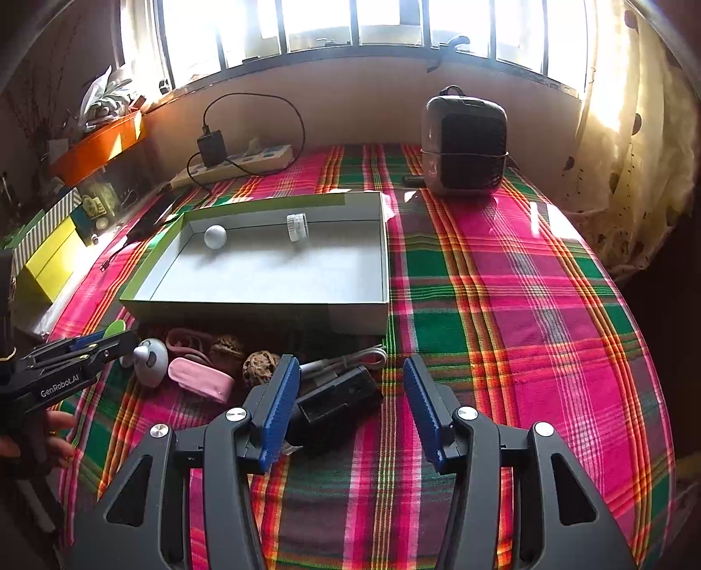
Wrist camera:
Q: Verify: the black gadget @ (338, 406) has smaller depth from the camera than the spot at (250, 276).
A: yes
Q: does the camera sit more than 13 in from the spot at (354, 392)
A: no
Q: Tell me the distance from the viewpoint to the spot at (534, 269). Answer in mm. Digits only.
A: 222
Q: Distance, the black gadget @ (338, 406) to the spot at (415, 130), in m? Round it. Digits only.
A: 0.53
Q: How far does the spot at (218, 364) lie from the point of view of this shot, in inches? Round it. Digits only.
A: 6
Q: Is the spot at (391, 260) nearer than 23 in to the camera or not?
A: yes
